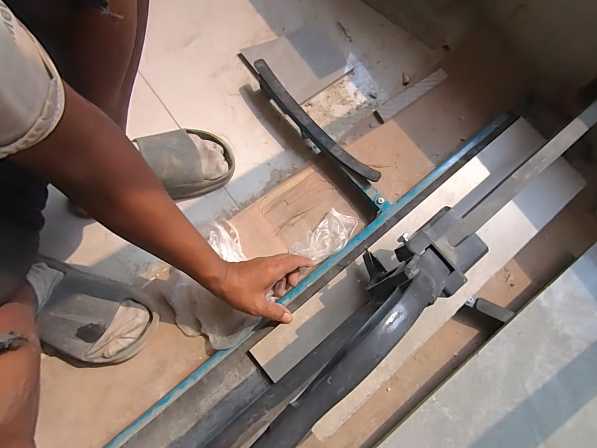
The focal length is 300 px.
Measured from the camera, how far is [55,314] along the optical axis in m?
0.421

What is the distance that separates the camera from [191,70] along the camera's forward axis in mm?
595

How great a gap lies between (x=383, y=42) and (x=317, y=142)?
0.893 ft

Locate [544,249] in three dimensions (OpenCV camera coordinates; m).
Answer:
(0.433, 0.045, 0.497)

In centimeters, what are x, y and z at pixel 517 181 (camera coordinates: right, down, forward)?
(29.2, -5.6, 38.1)

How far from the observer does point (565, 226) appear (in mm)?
498

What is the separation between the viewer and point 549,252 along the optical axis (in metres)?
0.496

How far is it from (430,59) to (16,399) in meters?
0.733

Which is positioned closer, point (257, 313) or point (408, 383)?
point (257, 313)

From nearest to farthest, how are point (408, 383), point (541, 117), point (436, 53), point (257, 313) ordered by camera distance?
point (257, 313), point (408, 383), point (541, 117), point (436, 53)

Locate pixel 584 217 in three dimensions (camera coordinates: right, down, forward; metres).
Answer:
(0.512, -0.012, 0.503)

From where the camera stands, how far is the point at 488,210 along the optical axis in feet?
1.238

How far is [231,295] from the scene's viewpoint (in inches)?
15.46

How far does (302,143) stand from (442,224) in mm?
298

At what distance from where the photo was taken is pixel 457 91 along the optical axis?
567mm

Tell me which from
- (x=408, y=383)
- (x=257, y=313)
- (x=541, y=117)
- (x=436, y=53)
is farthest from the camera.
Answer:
(x=436, y=53)

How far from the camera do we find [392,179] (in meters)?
0.530

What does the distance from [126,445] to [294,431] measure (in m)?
0.336

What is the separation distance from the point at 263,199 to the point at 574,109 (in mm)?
540

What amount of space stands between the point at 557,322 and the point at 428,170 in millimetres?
314

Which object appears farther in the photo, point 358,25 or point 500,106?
point 358,25

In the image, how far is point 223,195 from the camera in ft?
1.760

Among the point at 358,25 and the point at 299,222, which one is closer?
the point at 299,222
